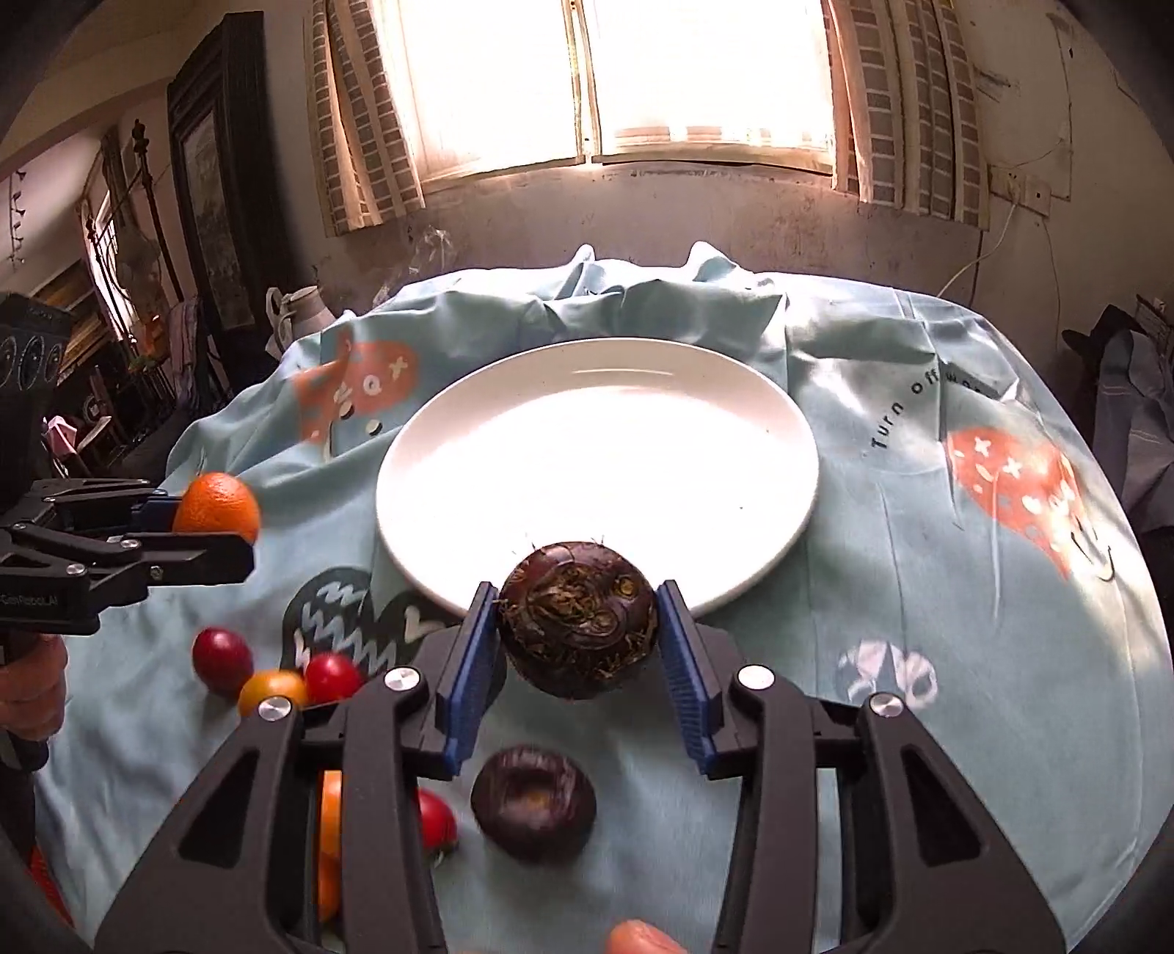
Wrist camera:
In the camera's image, would moving the orange at <218, 501> straight to the left head it toward the dark fruit at <577, 610>?
=> no
To move the orange at <218, 501> onto the spot of the dark fruit at <577, 610> by the shortest path, which way does it go in the image, left or right?
=> right
